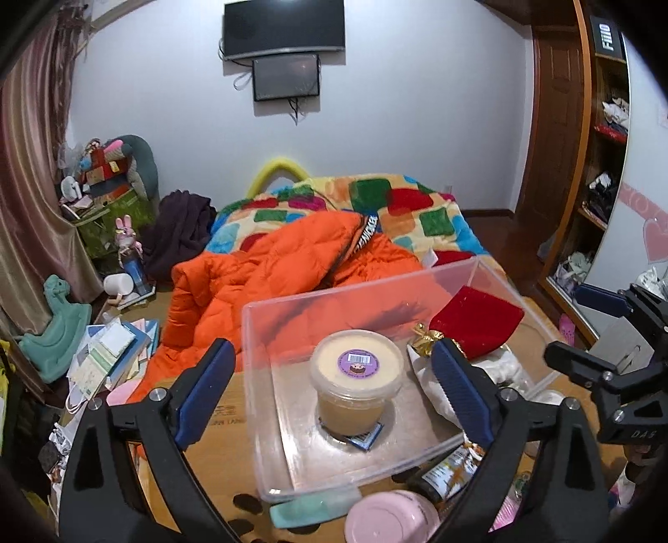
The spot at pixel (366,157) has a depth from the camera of 166 centimetres.
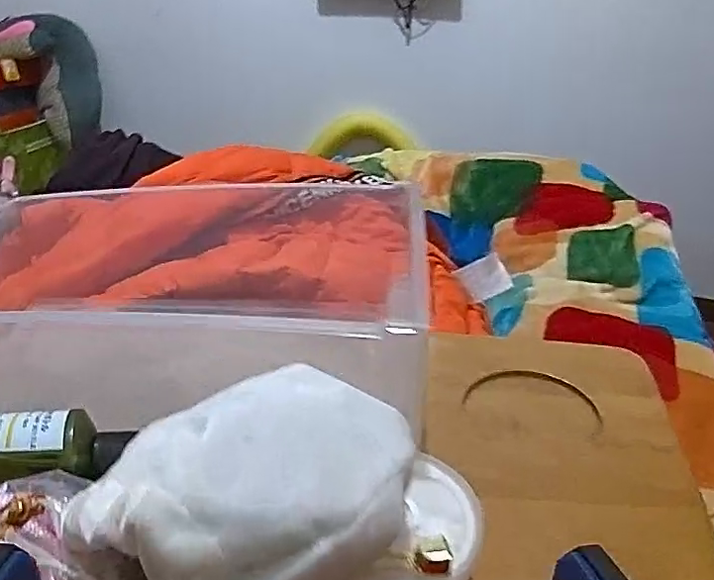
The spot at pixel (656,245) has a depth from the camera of 73 centimetres.
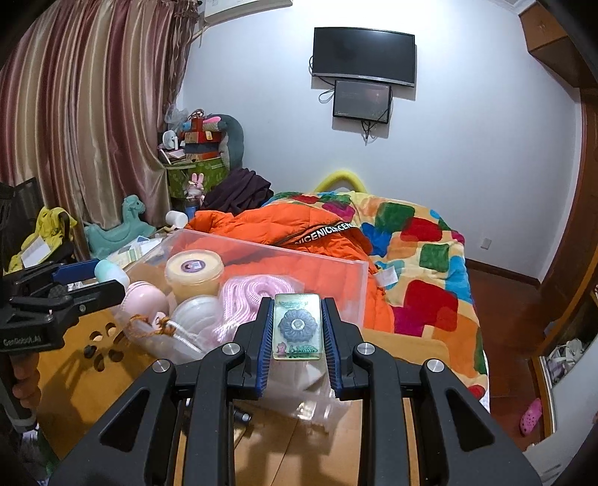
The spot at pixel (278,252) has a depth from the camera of 27 centimetres.
